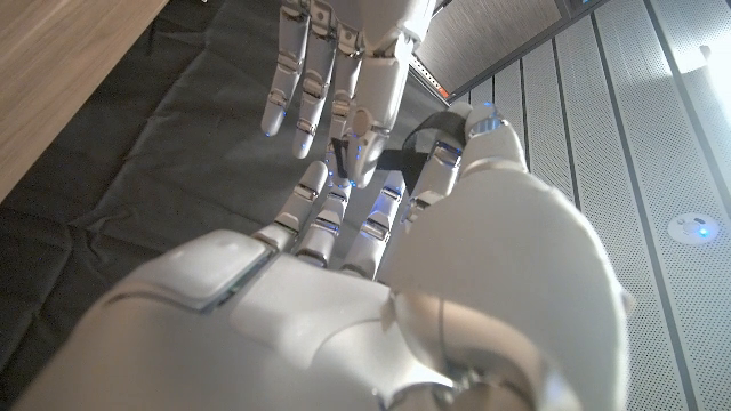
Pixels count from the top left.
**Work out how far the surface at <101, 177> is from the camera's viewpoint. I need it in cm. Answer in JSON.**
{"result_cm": 41.5}

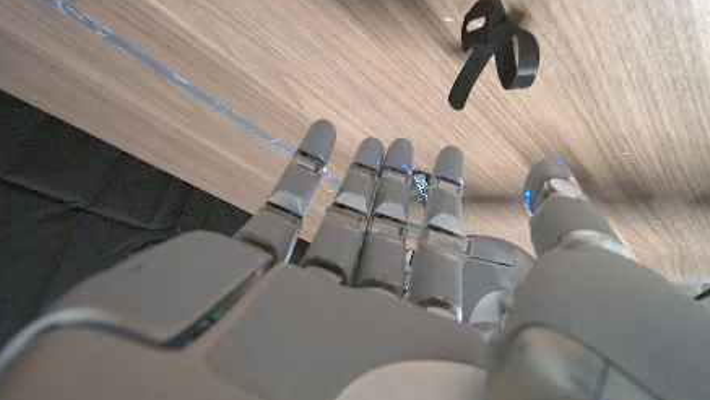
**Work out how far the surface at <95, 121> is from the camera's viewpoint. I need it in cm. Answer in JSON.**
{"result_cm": 48.4}

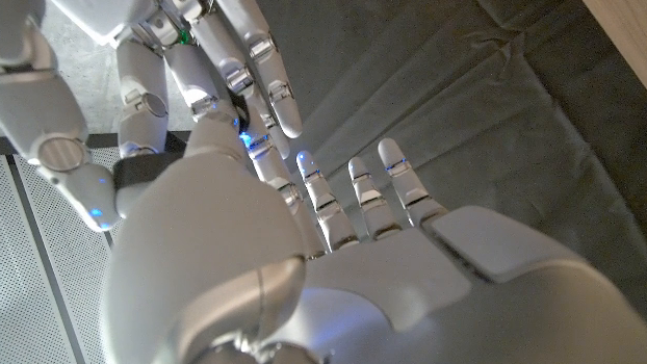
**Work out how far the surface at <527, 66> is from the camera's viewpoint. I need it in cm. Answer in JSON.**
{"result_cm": 41.2}

